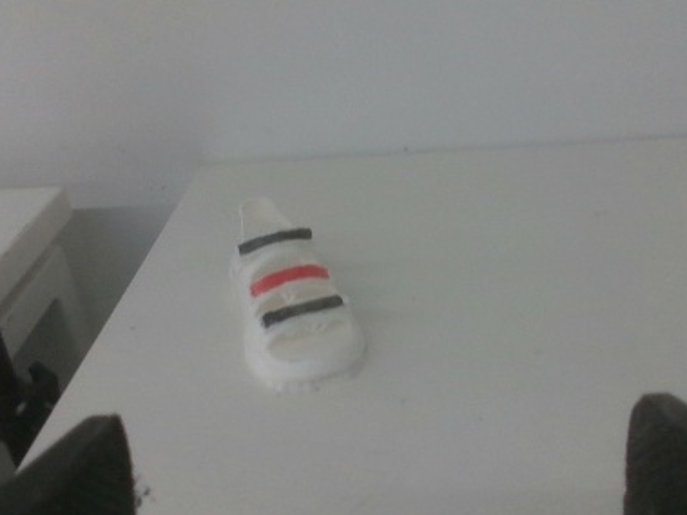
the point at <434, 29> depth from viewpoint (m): 0.592
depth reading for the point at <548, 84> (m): 0.604
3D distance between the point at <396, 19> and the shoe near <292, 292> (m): 0.269
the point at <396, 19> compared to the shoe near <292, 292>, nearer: shoe near <292, 292>
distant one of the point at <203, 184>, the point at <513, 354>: point at <203, 184>
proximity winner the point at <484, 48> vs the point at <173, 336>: point at <173, 336>
